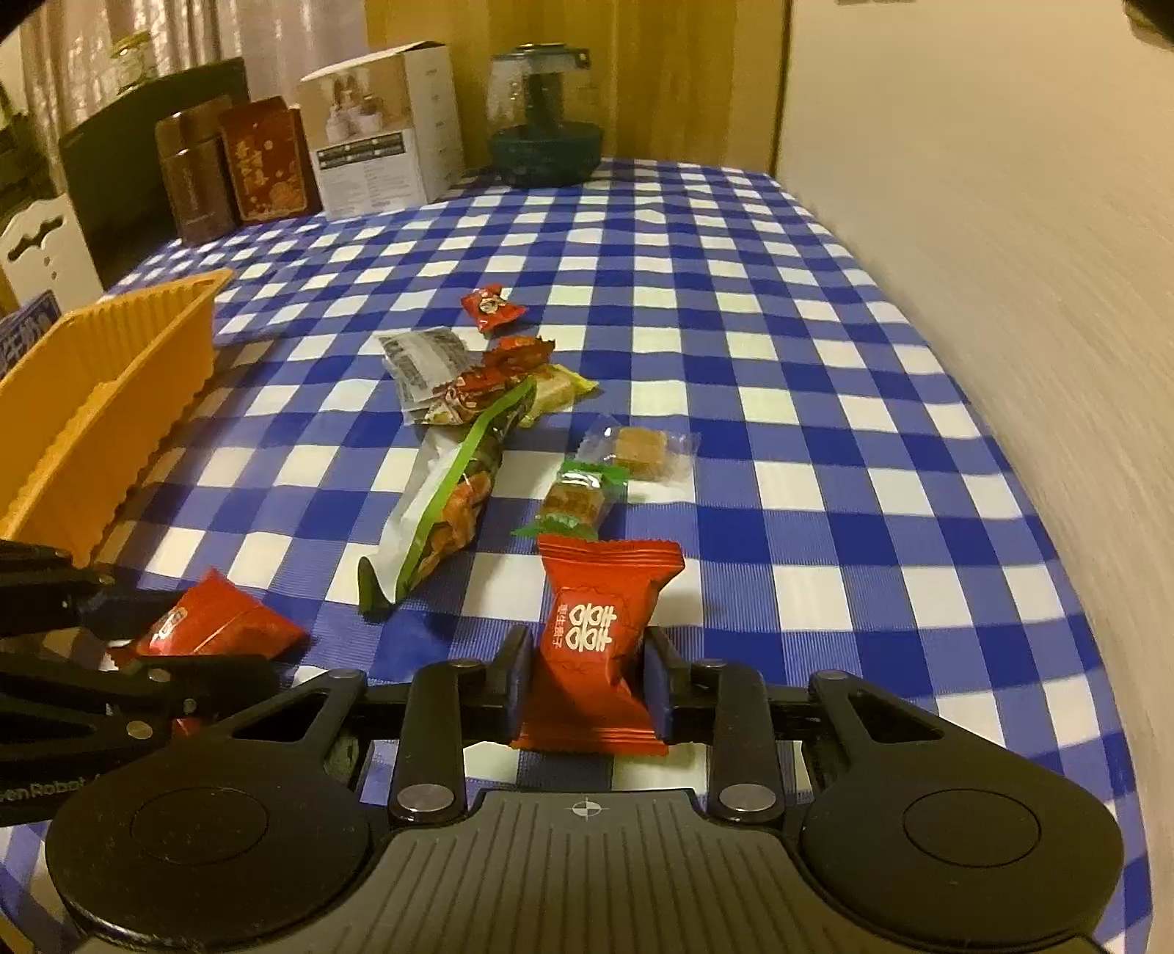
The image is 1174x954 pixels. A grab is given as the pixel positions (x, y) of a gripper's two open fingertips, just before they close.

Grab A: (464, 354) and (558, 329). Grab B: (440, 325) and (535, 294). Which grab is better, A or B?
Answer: B

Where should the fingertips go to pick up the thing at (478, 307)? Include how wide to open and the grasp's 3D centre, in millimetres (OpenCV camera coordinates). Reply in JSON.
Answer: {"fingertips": [[442, 326], [535, 297]], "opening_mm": 62, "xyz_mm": [-59, -122, 320]}

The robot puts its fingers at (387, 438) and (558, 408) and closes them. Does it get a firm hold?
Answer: Yes

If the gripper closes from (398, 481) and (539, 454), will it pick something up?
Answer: Yes

